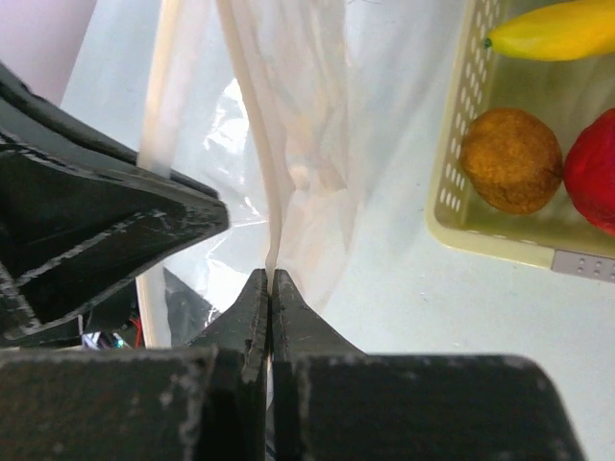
(1) Which one's further back, the spot at <56, 323> or the food at <515, 159>?
Solution: The food at <515, 159> is further away.
(2) How far into the scene is the spot at <586, 321>, counting from the camera (centimetres)?
Solution: 27.2 centimetres.
(3) Give me the depth of the spot at <359, 146>. Measure in centimetres.
Solution: Around 34.7 centimetres.
(4) In this picture, how far from the camera is the spot at <163, 255> (centimetres)?
Solution: Looks like 15.6 centimetres.
(5) What distance is the spot at <609, 78> from the camera at (centimetres)?
Solution: Around 27.5 centimetres.
(6) Taking depth into account, what's the distance between the food at <515, 159> and the spot at <56, 323> (centimetres)?
Solution: 23.8 centimetres
(7) Who is nearer to the camera, the spot at <558, 69> or the spot at <145, 237>?
Solution: Pretty sure it's the spot at <145, 237>.
(8) Distance, the spot at <163, 255> to the spot at <586, 321> (centimetres)?
Solution: 26.2 centimetres
